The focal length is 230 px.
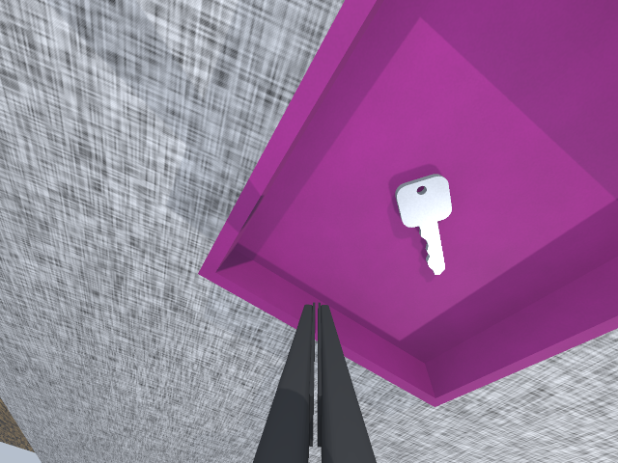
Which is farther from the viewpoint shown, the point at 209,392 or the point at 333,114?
the point at 209,392

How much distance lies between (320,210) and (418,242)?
0.170 feet

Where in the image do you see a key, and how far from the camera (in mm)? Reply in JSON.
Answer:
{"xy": [426, 212], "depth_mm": 105}

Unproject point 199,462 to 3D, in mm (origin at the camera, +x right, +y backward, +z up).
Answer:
(-152, -323, -321)

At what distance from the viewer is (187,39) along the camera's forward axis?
0.300ft

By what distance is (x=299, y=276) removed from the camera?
5.39 inches

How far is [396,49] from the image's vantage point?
8.2cm

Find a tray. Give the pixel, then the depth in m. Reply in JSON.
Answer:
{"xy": [501, 162], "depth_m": 0.094}

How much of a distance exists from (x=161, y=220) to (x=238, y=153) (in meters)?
0.07

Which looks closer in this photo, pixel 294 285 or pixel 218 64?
pixel 218 64

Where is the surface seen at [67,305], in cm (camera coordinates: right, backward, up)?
(-19.5, -18.8, -6.0)

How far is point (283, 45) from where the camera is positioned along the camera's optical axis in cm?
8.8

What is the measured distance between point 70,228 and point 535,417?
1.156 feet

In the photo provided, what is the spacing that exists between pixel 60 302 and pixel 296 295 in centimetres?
20.0

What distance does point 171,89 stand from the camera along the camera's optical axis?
10.1cm

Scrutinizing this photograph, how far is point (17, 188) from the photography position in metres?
0.14

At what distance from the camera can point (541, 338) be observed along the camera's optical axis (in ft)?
0.37

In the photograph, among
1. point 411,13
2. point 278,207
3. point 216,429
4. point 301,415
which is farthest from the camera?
point 216,429

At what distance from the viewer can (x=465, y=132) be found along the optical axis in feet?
0.30
